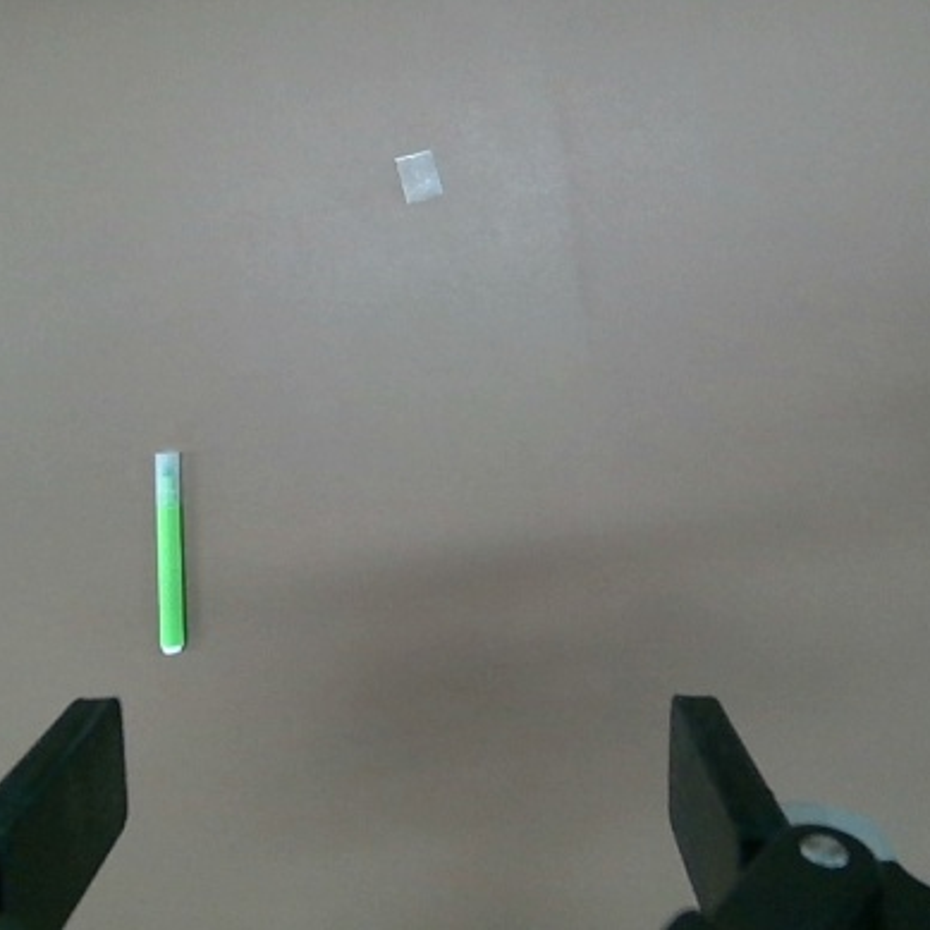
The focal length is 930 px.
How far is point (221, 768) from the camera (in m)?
0.589
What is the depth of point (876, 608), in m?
0.574
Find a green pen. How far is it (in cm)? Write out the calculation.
Location: (170, 510)
Edges: (167, 452), (174, 653)
Size in pixels = sqrt((174 - 167)**2 + (653 - 452)**2) = 201 px
True size ~ 12.9 cm
Distance from the camera = focal length * true size / size in pixels = 930 * 12.9 / 201 = 59.7 cm
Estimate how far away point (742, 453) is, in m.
0.576
